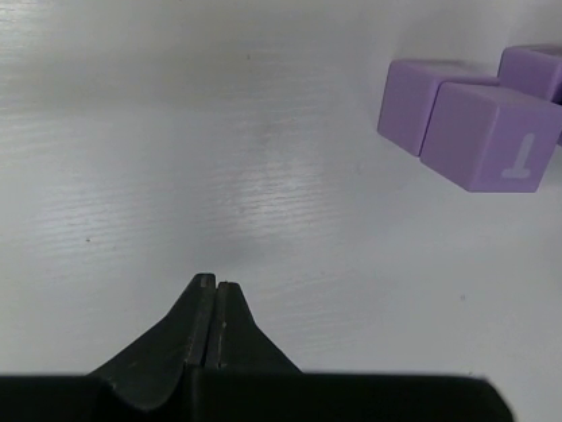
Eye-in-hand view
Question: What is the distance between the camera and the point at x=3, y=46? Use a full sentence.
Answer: The camera is separated from the point at x=3, y=46 by 6.5 in.

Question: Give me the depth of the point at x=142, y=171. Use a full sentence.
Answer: In this image, the depth of the point at x=142, y=171 is roughly 7.8 in.

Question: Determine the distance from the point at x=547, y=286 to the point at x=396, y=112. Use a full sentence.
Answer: The point at x=547, y=286 and the point at x=396, y=112 are 6.5 in apart.

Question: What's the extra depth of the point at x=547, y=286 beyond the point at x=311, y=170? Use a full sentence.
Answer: The camera's distance to the point at x=547, y=286 is greater than its distance to the point at x=311, y=170 by 3.4 in.

